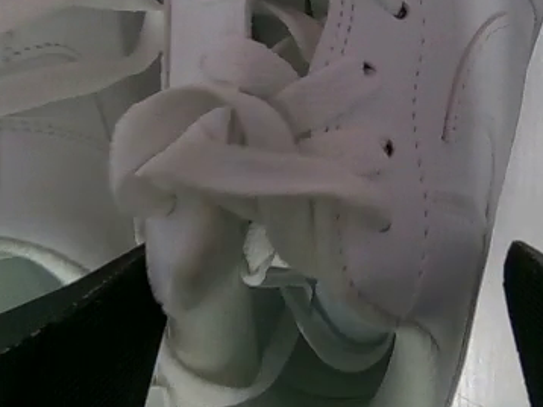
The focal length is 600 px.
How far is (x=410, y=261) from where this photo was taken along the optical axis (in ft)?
0.349

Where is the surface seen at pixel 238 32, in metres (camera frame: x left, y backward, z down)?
(0.005, -0.102, -0.029)

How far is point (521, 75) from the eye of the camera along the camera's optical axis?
5.10 inches

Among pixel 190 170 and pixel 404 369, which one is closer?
pixel 190 170

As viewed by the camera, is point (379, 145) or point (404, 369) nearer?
point (379, 145)

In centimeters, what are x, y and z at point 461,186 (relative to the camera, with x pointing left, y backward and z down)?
(-3.8, -11.5, -0.3)

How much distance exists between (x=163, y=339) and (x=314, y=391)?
56mm

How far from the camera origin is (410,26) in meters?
0.105

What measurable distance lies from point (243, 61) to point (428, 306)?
5.7cm

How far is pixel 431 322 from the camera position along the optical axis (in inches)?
4.58

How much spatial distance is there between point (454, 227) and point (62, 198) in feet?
0.301

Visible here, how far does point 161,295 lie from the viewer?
0.114 m

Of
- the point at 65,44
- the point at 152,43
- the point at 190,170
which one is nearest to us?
the point at 190,170

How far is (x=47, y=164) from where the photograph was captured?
0.475 feet

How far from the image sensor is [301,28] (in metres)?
0.103

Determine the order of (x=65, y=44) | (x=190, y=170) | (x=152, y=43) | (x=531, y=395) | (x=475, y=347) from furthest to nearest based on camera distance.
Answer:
(x=475, y=347) → (x=152, y=43) → (x=65, y=44) → (x=531, y=395) → (x=190, y=170)

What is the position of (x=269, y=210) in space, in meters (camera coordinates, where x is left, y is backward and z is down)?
(0.000, -0.099, 0.001)

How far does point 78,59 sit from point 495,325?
17.8 centimetres

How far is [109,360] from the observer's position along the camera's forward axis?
0.114 metres

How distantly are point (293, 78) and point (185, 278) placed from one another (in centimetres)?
4.0

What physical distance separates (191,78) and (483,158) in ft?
0.200

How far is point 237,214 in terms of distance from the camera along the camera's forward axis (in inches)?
3.99
